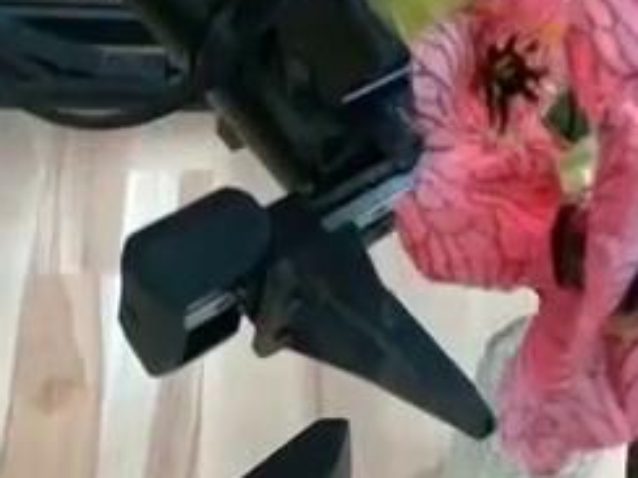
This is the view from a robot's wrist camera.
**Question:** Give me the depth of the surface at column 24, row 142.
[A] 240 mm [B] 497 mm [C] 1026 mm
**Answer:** [B] 497 mm

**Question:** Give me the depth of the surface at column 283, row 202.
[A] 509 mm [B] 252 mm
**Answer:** [B] 252 mm

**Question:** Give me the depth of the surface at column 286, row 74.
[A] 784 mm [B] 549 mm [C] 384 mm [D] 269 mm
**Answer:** [D] 269 mm

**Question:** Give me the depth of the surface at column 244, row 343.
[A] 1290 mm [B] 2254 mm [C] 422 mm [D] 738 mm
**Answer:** [C] 422 mm

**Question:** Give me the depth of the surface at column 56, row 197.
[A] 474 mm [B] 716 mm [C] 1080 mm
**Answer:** [A] 474 mm

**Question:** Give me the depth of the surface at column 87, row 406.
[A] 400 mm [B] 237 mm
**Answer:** [A] 400 mm

